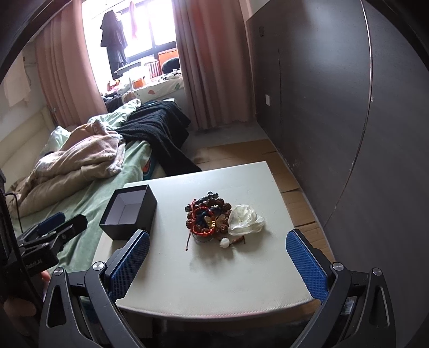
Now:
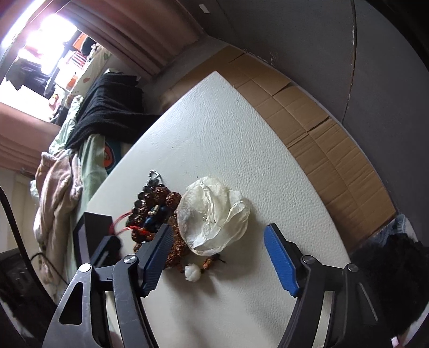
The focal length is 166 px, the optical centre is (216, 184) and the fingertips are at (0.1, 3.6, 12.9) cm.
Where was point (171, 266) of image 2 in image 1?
[212, 236]
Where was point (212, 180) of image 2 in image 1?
[250, 207]
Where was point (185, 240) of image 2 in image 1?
[229, 224]
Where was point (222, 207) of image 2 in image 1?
[253, 217]
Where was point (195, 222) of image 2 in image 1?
[237, 219]
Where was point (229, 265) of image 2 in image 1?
[246, 245]
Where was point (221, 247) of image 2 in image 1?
[247, 232]
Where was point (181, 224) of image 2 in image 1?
[230, 217]
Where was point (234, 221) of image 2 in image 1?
[256, 225]
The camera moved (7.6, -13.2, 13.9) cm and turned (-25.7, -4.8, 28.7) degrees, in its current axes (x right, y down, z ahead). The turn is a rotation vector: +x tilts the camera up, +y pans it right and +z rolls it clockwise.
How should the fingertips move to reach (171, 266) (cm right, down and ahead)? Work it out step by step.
Match in image 1: (212, 236)
Lens distortion: large, but it has little effect on this depth
Corrected for the turn = (212, 236) rotated by (25.7, 4.8, -28.7) degrees = (232, 155)
Parallax in y = 155 - 266 = -111 px
Pixels from centre = 155 - 184 = -29 px
Depth = (focal length · move down - pixels from centre · move ahead) / parallax = (166 · (-13.2) - (-29) · 13.9) / (-111) = (-2191.2 - (-403.1)) / (-111) = -1788.1 / (-111) = 16.1 cm
Right of the camera ≈ -5.0 cm
Down from the camera ≈ 9.1 cm
From the fingertips = (right, down, depth) - fingertips = (-5.0, 9.1, 16.1) - (0.1, 3.6, 12.9) = (-5.1, 5.5, 3.2) cm
Would the fingertips close on that exact spot? no
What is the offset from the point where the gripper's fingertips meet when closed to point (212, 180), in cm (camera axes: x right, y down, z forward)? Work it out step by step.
Match in image 1: (250, 207)
Lens distortion: small
Corrected for the turn = (250, 207) rotated by (25.7, 4.8, -28.7) degrees = (255, 108)
Parallax in y = 108 - 180 = -72 px
Pixels from centre = 108 - 184 = -76 px
Depth = (focal length · move down - pixels from centre · move ahead) / parallax = (166 · (-13.2) - (-76) · 13.9) / (-72) = (-2191.2 - (-1056.4)) / (-72) = -1134.8 / (-72) = 15.8 cm
Right of the camera = (x - centre x) · depth / focal length = (212 - 216) · 15.8 / 166 = -0.4 cm
Down from the camera = (y - centre y) · depth / focal length = (180 - 184) · 15.8 / 166 = -0.4 cm
From the fingertips = (right, down, depth) - fingertips = (-0.4, -0.4, 15.8) - (0.1, 3.6, 12.9) = (-0.5, -4.0, 2.9) cm
Would the fingertips close on that exact spot? no
